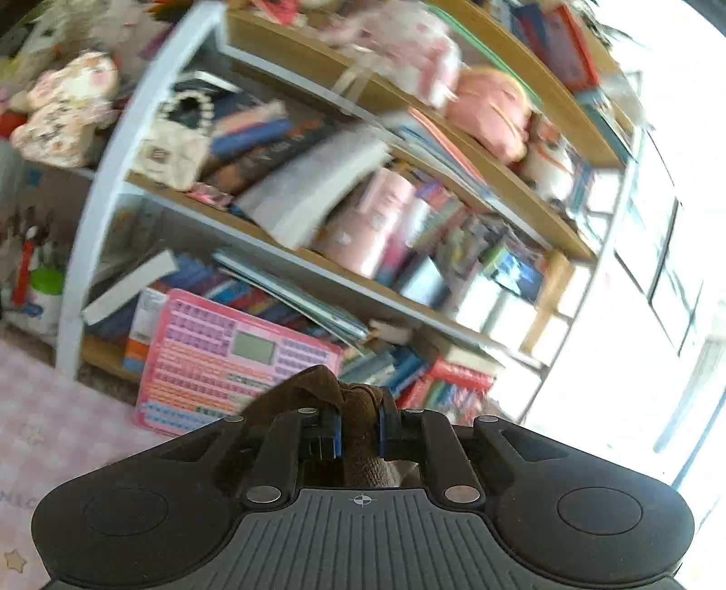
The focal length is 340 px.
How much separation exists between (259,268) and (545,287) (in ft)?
2.048

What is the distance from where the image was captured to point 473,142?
496 mm

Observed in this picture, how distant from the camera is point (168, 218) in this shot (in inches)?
24.44

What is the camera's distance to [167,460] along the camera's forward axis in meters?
0.064

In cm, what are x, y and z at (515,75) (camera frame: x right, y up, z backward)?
(32.2, 50.7, -53.8)

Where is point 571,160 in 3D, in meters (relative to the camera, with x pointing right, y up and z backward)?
(0.520, 0.383, -0.674)

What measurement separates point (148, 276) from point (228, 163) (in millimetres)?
214

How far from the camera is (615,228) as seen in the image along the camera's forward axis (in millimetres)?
716

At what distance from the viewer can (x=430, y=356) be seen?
68.7 centimetres

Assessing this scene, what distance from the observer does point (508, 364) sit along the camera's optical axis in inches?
32.16

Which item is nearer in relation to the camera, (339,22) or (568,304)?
(339,22)

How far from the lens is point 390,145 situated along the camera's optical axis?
51.2cm

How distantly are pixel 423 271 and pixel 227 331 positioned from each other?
33.1 cm

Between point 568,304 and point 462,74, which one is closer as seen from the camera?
point 462,74

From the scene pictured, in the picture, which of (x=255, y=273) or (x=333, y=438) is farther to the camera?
(x=255, y=273)

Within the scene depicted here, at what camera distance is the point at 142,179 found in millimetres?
379

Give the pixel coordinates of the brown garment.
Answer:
[358, 403]

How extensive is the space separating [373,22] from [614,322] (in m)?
1.215
